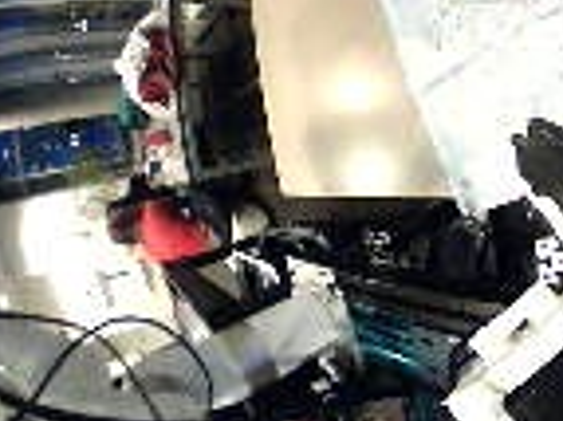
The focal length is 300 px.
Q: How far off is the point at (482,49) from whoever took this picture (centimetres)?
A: It's 20.3 centimetres away.
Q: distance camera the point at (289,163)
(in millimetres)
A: I'd estimate 578 millimetres.
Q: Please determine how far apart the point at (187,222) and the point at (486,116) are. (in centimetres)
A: That's roughly 194.6 centimetres.
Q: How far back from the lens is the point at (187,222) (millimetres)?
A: 1996 millimetres or so.
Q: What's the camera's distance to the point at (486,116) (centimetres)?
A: Looks like 22.6 centimetres.
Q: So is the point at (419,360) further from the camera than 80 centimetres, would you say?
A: no
